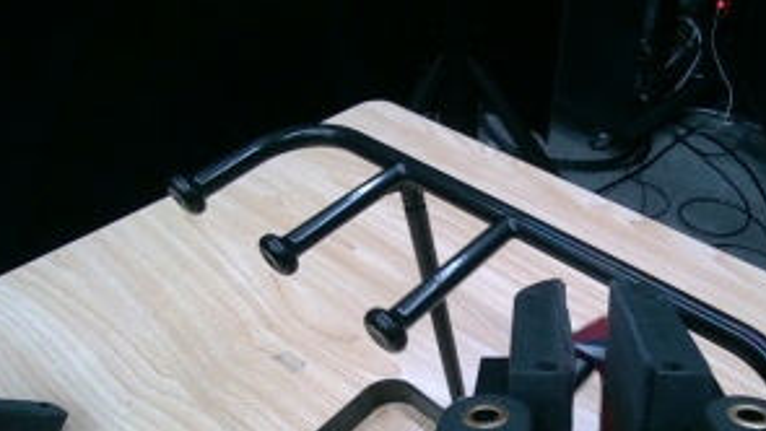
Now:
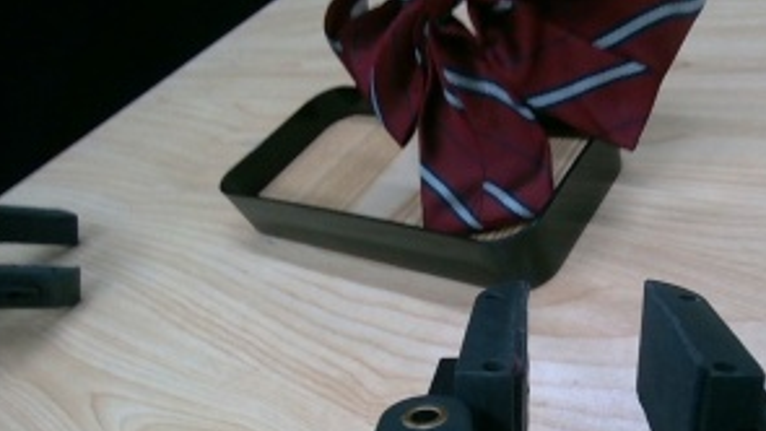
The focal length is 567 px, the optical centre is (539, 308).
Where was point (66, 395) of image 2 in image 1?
out of view
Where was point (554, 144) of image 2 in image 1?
out of view
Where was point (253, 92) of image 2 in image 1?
hidden
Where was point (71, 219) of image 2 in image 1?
[61, 416]
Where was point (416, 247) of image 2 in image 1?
out of view
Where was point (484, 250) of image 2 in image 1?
out of view
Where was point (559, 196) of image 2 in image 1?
out of view
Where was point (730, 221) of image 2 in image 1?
out of view
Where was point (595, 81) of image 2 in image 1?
out of view
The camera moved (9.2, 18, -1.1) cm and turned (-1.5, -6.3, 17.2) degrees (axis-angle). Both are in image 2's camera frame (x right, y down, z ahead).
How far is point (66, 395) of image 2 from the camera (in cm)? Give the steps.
Match in image 1: out of view, so can't triangulate
Depth ~ 26.8 cm
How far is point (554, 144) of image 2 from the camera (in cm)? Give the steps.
Match in image 1: out of view, so can't triangulate
Depth ~ 27.0 cm
